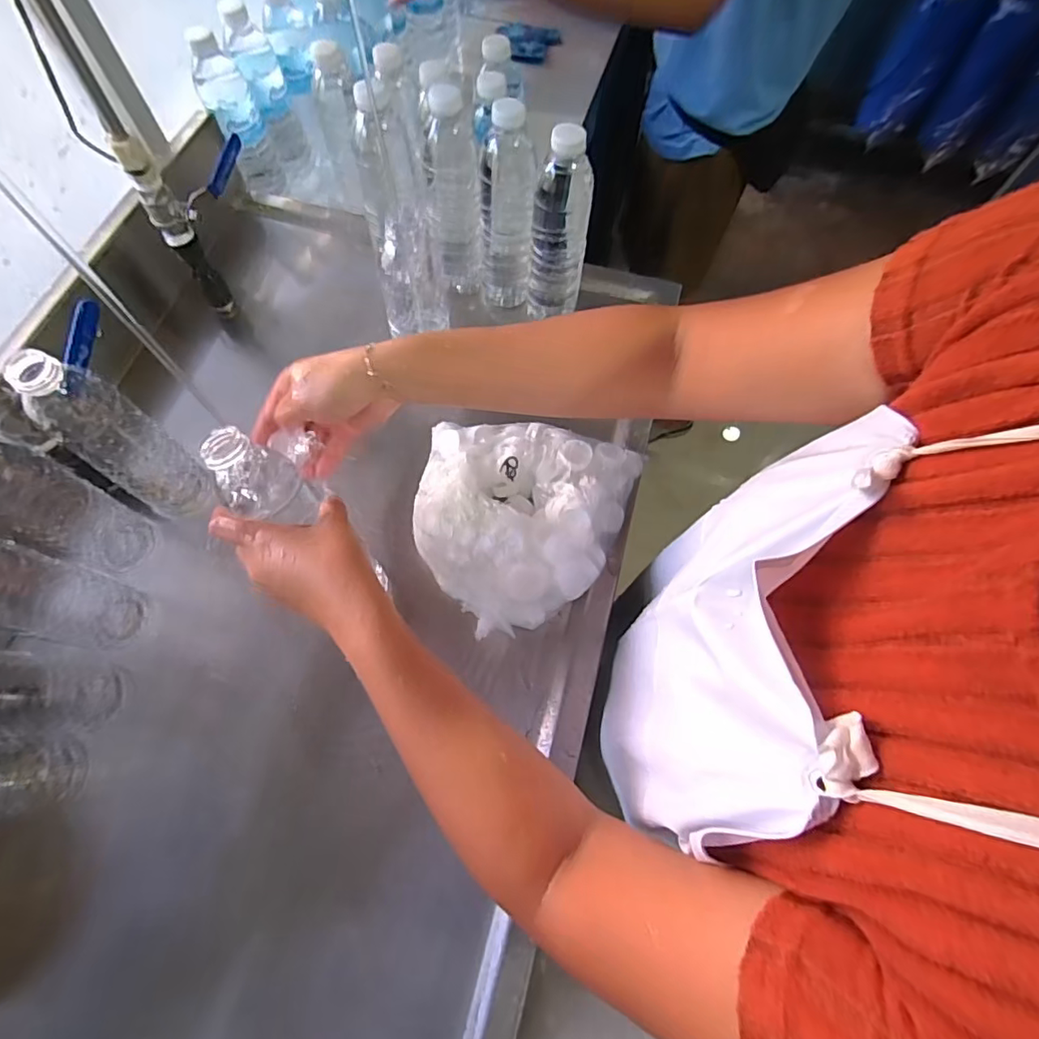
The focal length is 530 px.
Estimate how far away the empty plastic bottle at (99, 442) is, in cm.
47.6
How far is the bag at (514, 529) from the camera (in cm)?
51.7
